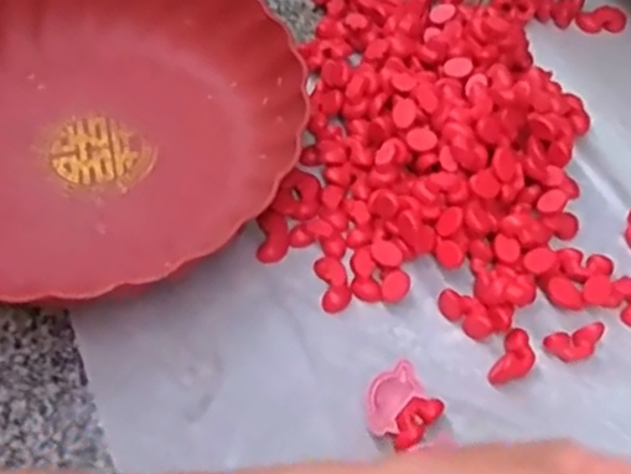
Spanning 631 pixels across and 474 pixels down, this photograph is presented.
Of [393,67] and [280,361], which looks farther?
[393,67]

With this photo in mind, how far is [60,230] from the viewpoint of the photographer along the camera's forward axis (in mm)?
443

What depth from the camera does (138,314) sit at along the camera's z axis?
40.6cm

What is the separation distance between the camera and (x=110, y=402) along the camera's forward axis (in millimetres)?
385

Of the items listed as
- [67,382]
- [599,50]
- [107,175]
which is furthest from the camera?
[599,50]

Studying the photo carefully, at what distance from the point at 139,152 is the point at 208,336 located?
0.422 ft

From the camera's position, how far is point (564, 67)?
1.649ft

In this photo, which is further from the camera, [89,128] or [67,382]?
[89,128]

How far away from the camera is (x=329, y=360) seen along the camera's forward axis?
401mm

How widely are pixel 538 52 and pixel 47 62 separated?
0.309m

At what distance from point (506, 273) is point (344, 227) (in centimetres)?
9.0

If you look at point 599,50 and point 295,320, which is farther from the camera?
point 599,50

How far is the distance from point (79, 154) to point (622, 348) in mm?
318

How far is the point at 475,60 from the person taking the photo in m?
0.472

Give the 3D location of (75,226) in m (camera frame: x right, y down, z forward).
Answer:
(-0.132, -0.006, 0.439)

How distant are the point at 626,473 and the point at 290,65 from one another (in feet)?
0.960

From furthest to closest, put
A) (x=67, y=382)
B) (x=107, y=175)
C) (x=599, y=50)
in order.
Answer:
(x=599, y=50), (x=107, y=175), (x=67, y=382)

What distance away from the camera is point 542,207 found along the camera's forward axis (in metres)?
0.435

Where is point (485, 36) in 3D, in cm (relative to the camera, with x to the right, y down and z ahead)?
(10.2, -12.0, 48.1)

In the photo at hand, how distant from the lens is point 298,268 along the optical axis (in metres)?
0.430

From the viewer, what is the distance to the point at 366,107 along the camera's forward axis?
18.32 inches

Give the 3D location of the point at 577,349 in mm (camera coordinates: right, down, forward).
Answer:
(131, 56, 402)

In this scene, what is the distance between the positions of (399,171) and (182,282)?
0.132m
